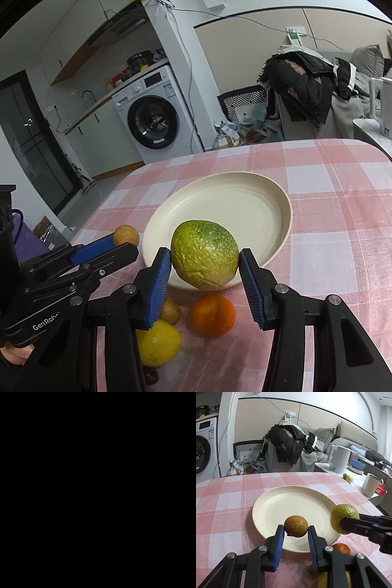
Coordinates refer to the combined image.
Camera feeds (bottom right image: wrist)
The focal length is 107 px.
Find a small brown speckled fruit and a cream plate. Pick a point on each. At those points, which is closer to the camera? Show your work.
Small brown speckled fruit: pixel (295, 526), depth ≈ 12.9 cm
Cream plate: pixel (281, 502), depth ≈ 32.2 cm
Compare the depths: 12.9 < 32.2
Closer: small brown speckled fruit
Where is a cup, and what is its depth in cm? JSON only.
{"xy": [370, 484], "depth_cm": 65.4}
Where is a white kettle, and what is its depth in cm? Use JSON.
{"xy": [338, 461], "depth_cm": 93.1}
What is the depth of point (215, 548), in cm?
17.0
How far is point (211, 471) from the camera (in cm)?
109.2
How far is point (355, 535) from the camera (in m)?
0.271
